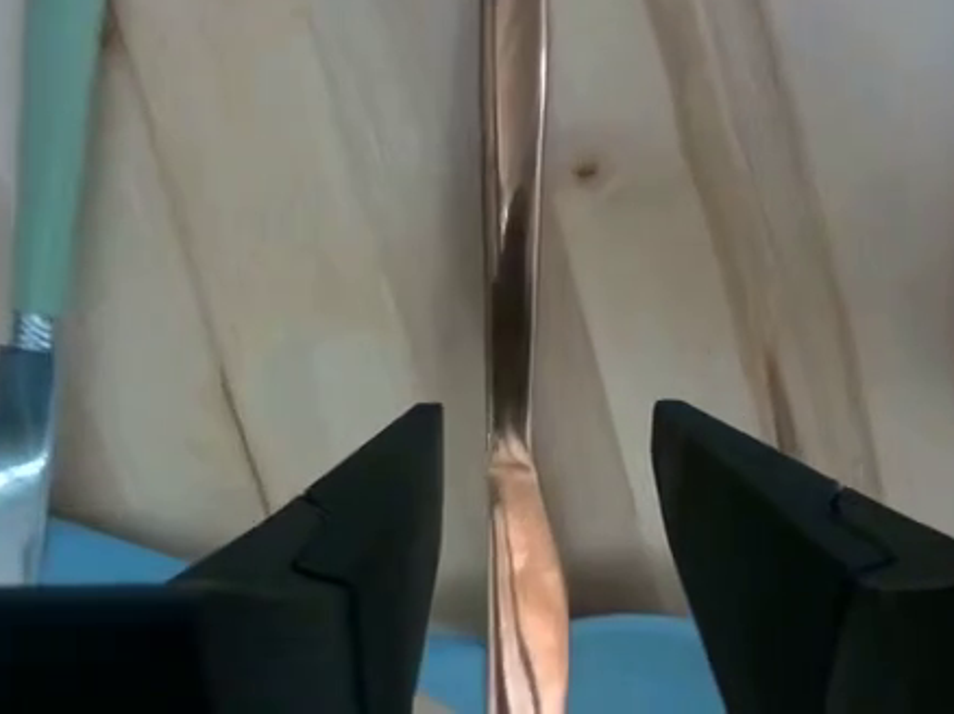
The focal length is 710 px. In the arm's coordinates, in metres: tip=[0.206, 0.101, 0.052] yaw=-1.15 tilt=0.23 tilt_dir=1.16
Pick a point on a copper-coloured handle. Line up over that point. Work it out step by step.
Copper-coloured handle: pixel (510, 257)
Spot straight below the gripper: (580, 347)
Gap right in the picture ≈ -0.017 m
Gap up in the picture ≈ 0.022 m
Picture right, in the arm's axes = (cos(yaw), sin(yaw)) = (cos(-1.15), sin(-1.15)) = (0.408, -0.913)
Picture up, in the arm's axes = (-sin(yaw), cos(yaw)) = (0.913, 0.408)
Move = gap right × picture right + gap up × picture up = -0.017 × (0.408, -0.913) + 0.022 × (0.913, 0.408) = (0.013, 0.024) m
Goal = tip + move = (0.206, 0.101) + (0.013, 0.024) = (0.219, 0.125) m
Length of the move = √(0.013² + 0.024²) = 0.027 m
Lined up already (within 0.02 m)? 0.027 ≥ 0.02, so no
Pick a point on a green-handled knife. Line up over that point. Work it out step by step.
Green-handled knife: pixel (38, 214)
Spot straight below the gripper: (580, 347)
Gap right in the picture ≈ -0.130 m
Gap up in the picture ≈ 0.031 m
Picture right, in the arm's axes = (cos(yaw), sin(yaw)) = (cos(-1.15), sin(-1.15)) = (0.408, -0.913)
Picture up, in the arm's axes = (-sin(yaw), cos(yaw)) = (0.913, 0.408)
Move = gap right × picture right + gap up × picture up = -0.130 × (0.408, -0.913) + 0.031 × (0.913, 0.408) = (-0.025, 0.131) m
Goal = tip + move = (0.206, 0.101) + (-0.025, 0.131) = (0.181, 0.232) m
Length of the move = √((-0.025)² + 0.131²) = 0.133 m
Lined up already (within 0.02 m)? 0.133 ≥ 0.02, so no
